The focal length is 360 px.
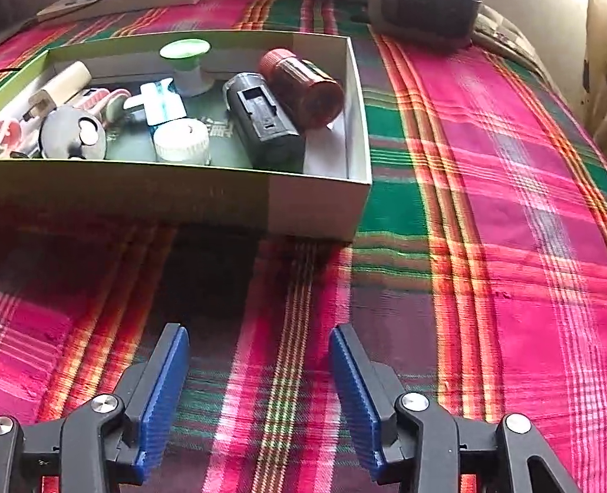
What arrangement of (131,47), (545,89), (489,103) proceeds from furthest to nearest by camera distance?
(545,89) > (489,103) > (131,47)

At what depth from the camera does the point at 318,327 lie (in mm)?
134

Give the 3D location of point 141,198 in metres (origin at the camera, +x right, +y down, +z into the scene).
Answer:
(-0.069, -0.021, 0.143)

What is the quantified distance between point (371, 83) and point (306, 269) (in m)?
0.18

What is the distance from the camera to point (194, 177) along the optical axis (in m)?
0.13

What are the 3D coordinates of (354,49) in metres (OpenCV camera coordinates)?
(0.052, -0.179, 0.296)

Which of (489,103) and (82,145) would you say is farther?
(489,103)

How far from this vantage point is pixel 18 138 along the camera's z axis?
167 mm

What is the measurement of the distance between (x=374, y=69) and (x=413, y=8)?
111 mm

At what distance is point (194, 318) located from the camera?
131 mm

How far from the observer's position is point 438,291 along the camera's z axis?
0.15 m

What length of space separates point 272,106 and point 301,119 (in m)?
0.02

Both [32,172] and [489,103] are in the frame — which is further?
[489,103]

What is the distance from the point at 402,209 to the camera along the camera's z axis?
17.4 centimetres

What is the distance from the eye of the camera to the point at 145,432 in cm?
6.6

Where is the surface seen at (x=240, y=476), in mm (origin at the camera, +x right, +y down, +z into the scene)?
(-18, 74, 99)

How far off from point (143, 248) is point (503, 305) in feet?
0.54

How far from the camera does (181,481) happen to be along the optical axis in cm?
9.5

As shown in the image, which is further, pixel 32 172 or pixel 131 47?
pixel 131 47

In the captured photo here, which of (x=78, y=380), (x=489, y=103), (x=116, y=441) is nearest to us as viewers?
(x=116, y=441)

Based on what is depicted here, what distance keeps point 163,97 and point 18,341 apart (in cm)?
15.4

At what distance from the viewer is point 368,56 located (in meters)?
0.29

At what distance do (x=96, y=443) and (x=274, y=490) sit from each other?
0.06 m
